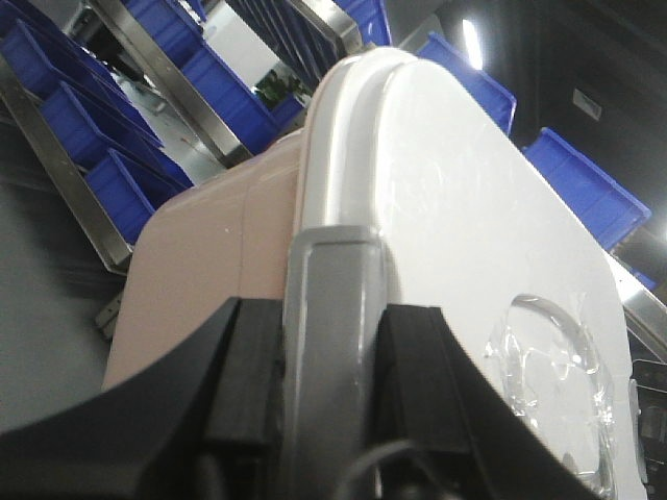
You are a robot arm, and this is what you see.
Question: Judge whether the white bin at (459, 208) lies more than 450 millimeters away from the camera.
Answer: No

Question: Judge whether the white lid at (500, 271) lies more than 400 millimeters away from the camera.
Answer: No

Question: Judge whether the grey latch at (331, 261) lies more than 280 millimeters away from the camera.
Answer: No

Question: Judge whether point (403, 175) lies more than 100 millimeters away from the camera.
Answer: Yes

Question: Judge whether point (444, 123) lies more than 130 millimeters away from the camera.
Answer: Yes

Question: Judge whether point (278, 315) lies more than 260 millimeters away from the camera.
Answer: No

